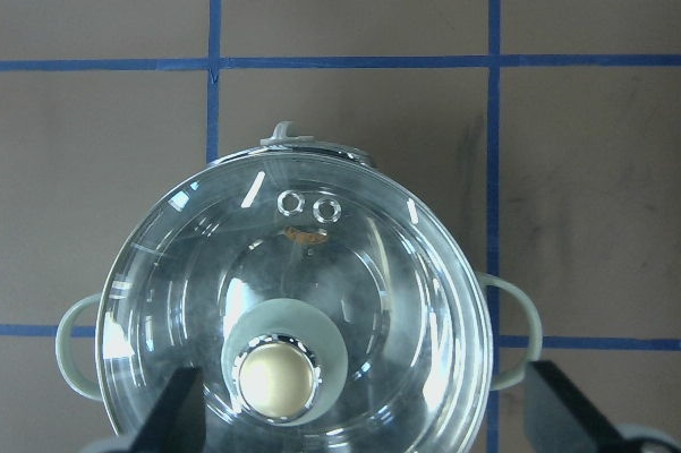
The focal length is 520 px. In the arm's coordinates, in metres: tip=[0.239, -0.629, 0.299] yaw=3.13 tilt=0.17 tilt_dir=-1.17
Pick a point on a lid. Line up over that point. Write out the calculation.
Lid: pixel (291, 274)
Going straight down, the gripper lands at: (360, 279)
Error right in the image: about -0.051 m
Error up in the image: about 0.003 m
Image right, in the arm's axes = (cos(yaw), sin(yaw)) = (cos(3.13), sin(3.13)) = (-1.000, 0.012)
Image up, in the arm's axes = (-sin(yaw), cos(yaw)) = (-0.012, -1.000)
Move = error right * image right + error up * image up = -0.051 * (-1.000, 0.012) + 0.003 * (-0.012, -1.000) = (0.051, -0.004) m
New position = tip + move = (0.239, -0.629) + (0.051, -0.004) = (0.290, -0.633) m
Length of the move = sqrt(0.051^2 + (-0.004)^2) = 0.051 m
Lined up to begin with (within 0.02 m)? 0.051 >= 0.02, so no
